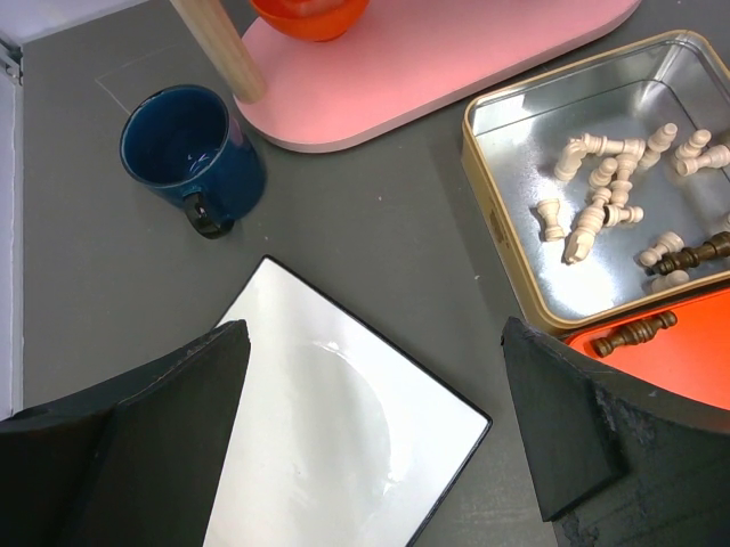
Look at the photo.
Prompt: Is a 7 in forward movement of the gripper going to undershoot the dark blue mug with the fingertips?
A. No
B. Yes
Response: B.

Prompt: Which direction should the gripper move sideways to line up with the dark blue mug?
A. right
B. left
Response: B.

